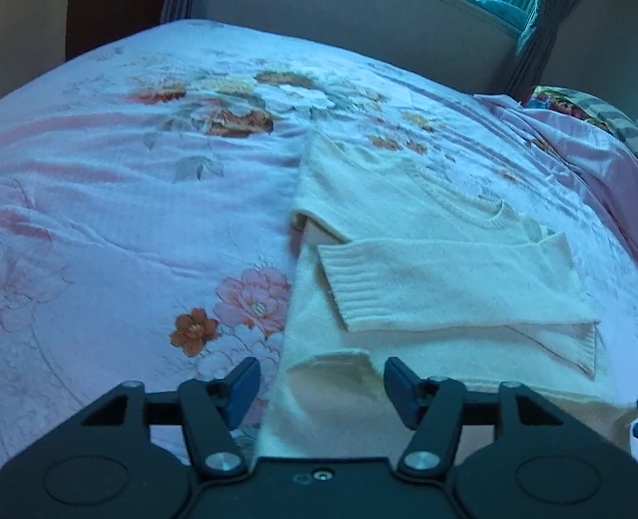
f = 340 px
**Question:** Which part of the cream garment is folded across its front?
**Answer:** A sleeve

**Question:** Can you tell me whether the spot at (205, 227) or the spot at (298, 305) is closer to the camera?
**Answer:** It looks like the spot at (298, 305) is nearer.

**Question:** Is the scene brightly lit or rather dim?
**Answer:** Rather dim, with a bluish tint

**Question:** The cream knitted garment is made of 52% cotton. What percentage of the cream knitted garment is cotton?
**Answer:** The cream knitted garment is 52% cotton.

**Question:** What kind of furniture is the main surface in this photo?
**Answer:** A bed

